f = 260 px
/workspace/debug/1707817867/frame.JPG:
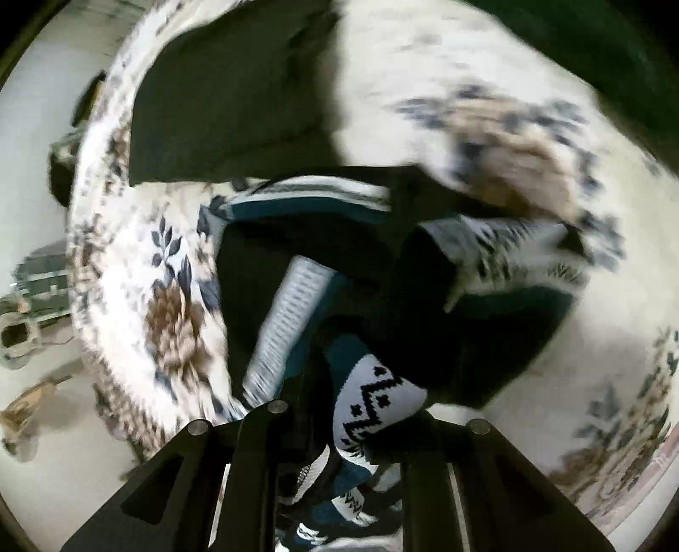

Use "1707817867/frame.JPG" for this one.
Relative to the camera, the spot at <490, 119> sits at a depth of 16.4cm.
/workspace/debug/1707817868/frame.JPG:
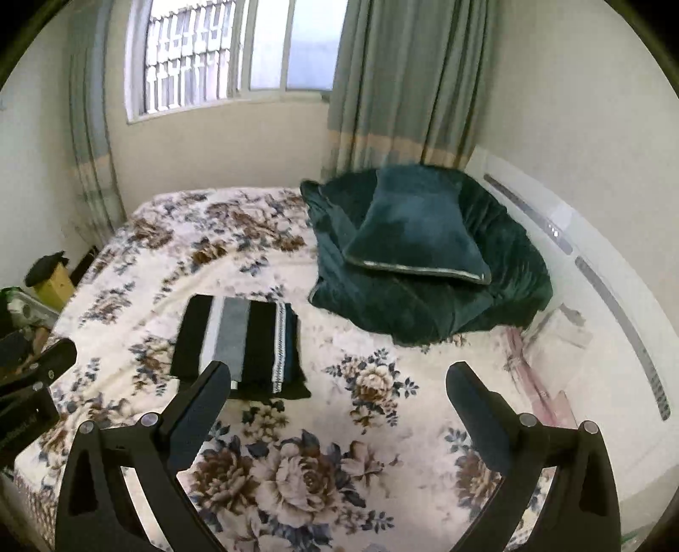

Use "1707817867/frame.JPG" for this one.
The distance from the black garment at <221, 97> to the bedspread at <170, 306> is 27.1cm.
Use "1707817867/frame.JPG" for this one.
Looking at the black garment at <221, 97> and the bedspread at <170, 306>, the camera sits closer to the black garment.
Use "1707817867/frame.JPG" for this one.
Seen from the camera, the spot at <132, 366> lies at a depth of 37.0cm.
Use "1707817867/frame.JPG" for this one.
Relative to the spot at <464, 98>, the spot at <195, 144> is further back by 5.1cm.
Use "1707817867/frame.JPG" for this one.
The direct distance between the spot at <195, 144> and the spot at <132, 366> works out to 42.3cm.
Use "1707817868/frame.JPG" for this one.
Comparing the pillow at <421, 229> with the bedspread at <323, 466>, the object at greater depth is the pillow.
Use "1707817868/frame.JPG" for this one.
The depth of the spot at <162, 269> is 72.4cm.
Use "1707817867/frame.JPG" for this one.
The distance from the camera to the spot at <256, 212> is 21.6cm.
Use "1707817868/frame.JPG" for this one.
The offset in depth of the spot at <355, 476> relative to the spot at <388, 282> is -22.4cm.
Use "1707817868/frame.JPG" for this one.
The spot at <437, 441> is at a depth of 46.5cm.
